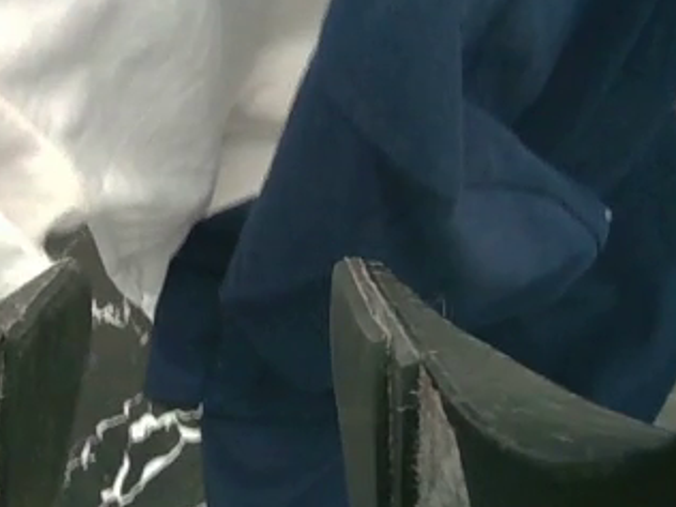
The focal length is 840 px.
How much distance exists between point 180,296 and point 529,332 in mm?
235

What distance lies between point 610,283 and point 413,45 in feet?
1.335

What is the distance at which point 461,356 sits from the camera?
0.098 metres

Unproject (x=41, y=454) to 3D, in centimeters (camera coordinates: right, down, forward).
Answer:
(-4.4, 2.9, 12.3)

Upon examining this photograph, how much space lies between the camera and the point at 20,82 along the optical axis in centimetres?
30.0

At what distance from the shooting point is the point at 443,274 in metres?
0.281

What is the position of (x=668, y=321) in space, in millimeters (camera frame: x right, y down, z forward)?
(209, 42, 563)

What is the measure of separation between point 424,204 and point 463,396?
6.45 inches

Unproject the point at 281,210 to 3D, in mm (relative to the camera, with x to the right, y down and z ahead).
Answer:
(-20, -15, 292)

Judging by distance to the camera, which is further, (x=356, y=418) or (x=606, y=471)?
(x=356, y=418)

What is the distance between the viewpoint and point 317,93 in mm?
236

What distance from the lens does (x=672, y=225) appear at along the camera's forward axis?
58.1cm

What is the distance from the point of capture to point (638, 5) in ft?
1.547

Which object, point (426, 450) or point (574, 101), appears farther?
point (574, 101)

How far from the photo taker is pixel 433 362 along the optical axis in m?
0.096

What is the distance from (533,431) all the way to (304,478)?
1.550 ft

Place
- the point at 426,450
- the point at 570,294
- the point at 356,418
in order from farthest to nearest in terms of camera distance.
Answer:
the point at 570,294
the point at 356,418
the point at 426,450

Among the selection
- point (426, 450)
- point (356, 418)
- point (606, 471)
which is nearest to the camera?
point (606, 471)

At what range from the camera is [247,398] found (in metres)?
0.561

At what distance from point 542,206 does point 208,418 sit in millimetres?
336

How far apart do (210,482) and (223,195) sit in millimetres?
209

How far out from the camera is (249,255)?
334mm

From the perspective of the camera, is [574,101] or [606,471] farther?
[574,101]
